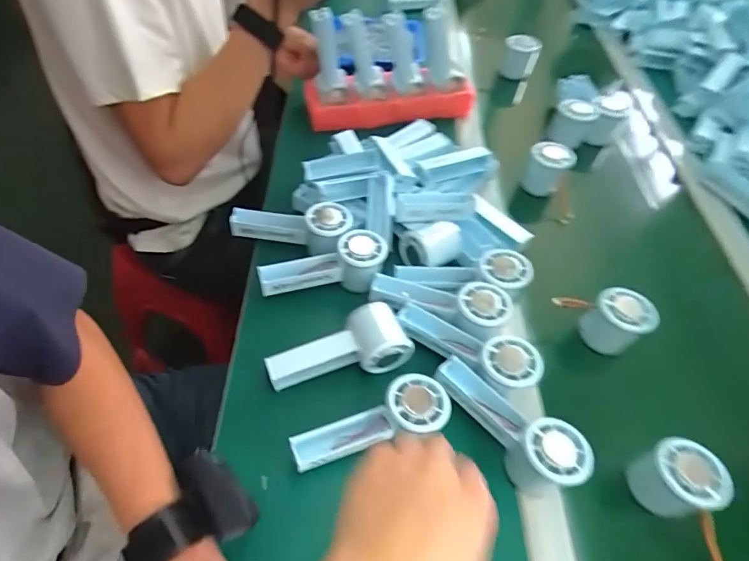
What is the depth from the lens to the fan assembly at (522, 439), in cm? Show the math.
Opposite edges: (435, 377), (593, 472)
Real span across the view: about 18.0 cm
Apparent span = sqrt((593 - 435)^2 + (472 - 377)^2) = 184 px
Focal length: about 450 px
Distance from the camera = focal length * real span / apparent span = 450 * 18.0 / 184 = 44.0 cm
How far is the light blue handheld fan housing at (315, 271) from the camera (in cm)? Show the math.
Opposite edges: (262, 295), (387, 246)
Real span across the view: about 16.3 cm
Apparent span = sqrt((387 - 262)^2 + (295 - 246)^2) = 134 px
Distance from the camera = focal length * real span / apparent span = 450 * 16.3 / 134 = 54.7 cm
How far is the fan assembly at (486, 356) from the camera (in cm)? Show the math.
Opposite edges: (399, 320), (543, 367)
Real span across the view: about 16.2 cm
Apparent span = sqrt((543 - 399)^2 + (367 - 320)^2) = 151 px
Distance from the camera = focal length * real span / apparent span = 450 * 16.2 / 151 = 48.3 cm
